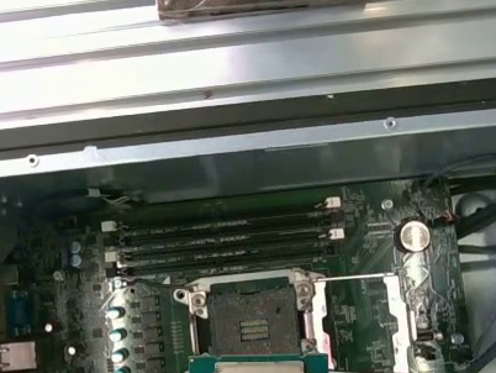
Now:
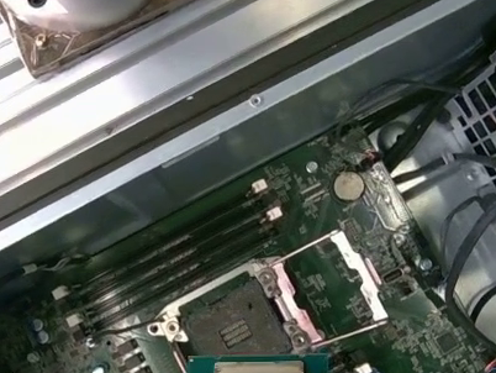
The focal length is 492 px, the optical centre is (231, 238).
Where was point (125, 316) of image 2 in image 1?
[158, 272]
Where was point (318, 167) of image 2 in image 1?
[393, 207]
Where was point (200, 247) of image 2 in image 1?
[253, 237]
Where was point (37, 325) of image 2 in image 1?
[75, 247]
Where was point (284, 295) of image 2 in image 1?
[314, 313]
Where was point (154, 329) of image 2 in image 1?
[181, 295]
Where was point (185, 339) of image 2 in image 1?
[205, 316]
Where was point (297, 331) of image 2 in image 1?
[313, 352]
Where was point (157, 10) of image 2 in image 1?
[299, 1]
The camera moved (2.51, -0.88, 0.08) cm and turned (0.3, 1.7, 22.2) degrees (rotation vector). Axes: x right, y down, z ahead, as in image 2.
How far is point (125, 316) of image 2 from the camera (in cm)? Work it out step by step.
Match in image 1: (158, 272)
Lens distortion: small
With the camera's turn undone = (158, 272) rotated by (-0.3, -1.7, -22.2) degrees = (162, 303)
Shift in x = 162 - 125 = 37 px
Pixels from centre = 162 - 231 = -69 px
Depth = (focal length * move right - pixels from centre * move ahead) / shift = (492 * 2.51 - (-69) * 0.08) / 37 = (1234.92 - (-5.52)) / 37 = 1240.44 / 37 = 33.5 cm
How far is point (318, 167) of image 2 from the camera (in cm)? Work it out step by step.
Match in image 1: (393, 207)
Lens distortion: small
With the camera's turn undone = (393, 207) rotated by (-0.3, -1.7, -22.2) degrees = (354, 154)
Shift in x = 354 - 318 = 36 px
Pixels from centre = 354 - 231 = 123 px
Depth = (focal length * move right - pixels from centre * move ahead) / shift = (492 * 2.51 - 123 * 0.08) / 36 = (1234.92 - 9.84) / 36 = 1225.08 / 36 = 34.0 cm
